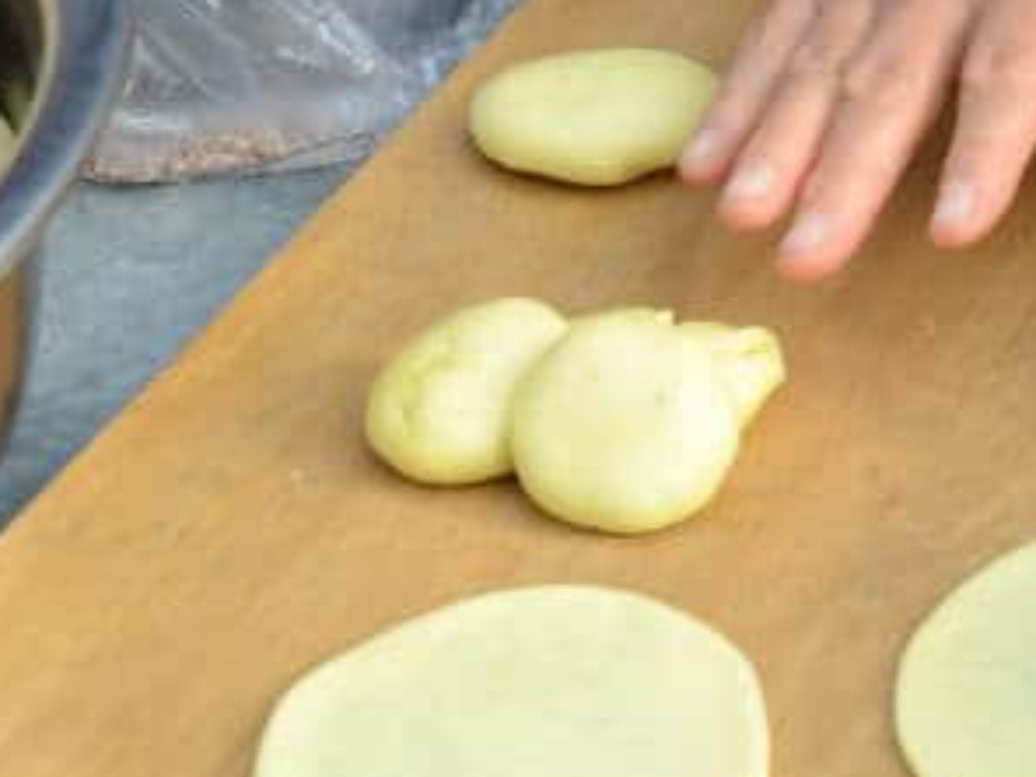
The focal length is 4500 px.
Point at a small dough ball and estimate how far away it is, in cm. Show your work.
Pixel: (593, 113)
Opposite edges: (470, 127), (712, 99)
Size in pixels = sqrt((712 - 470)**2 + (127 - 99)**2) = 244 px
Actual size ~ 5.8 cm
Depth = focal length * actual size / size in pixels = 4500 * 5.8 / 244 = 107.0 cm
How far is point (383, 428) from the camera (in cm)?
98.6
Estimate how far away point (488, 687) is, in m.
0.93
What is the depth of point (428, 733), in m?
0.93
